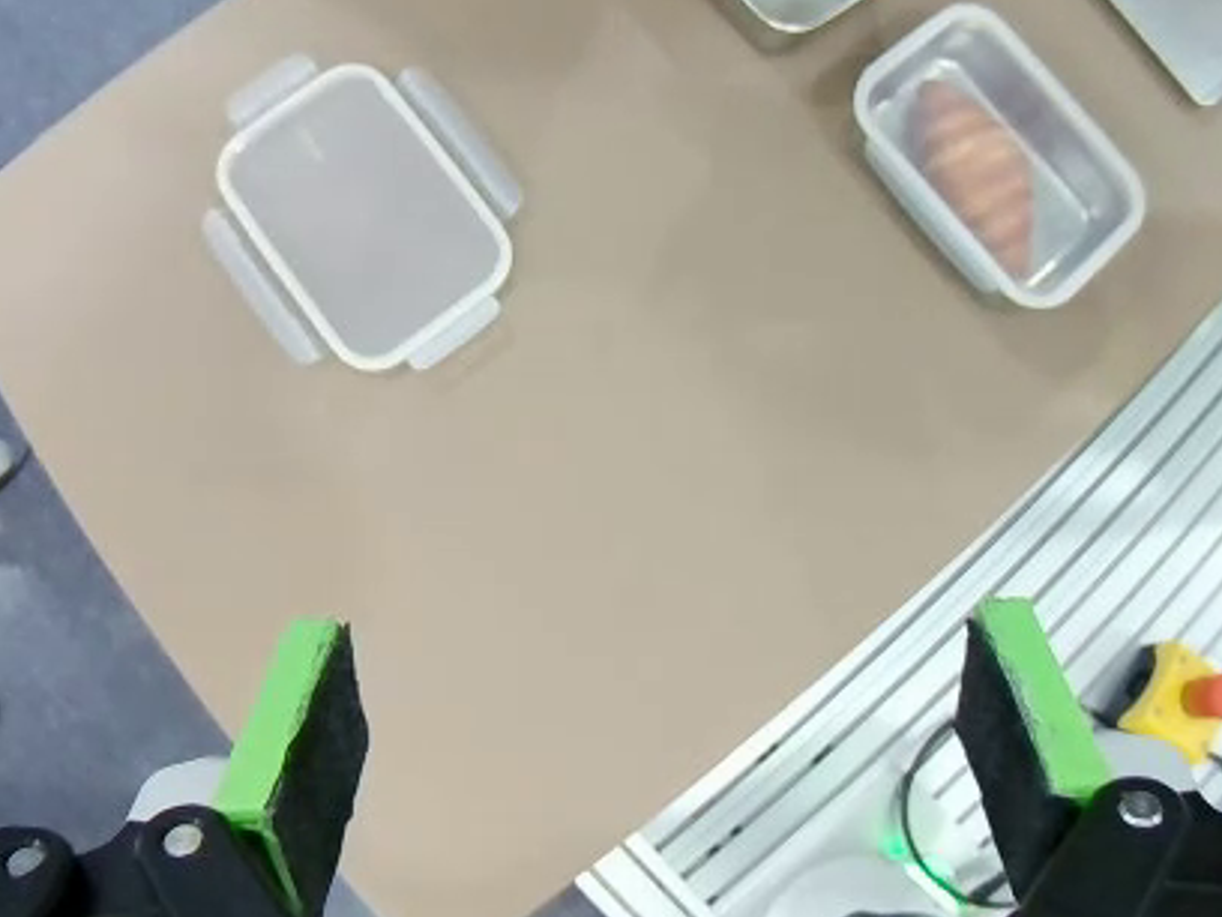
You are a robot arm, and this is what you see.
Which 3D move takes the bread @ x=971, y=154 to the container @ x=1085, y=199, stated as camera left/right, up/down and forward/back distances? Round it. 8 centimetres right, then 3 centimetres down, then 0 centimetres back.
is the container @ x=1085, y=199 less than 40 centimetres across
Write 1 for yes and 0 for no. 1
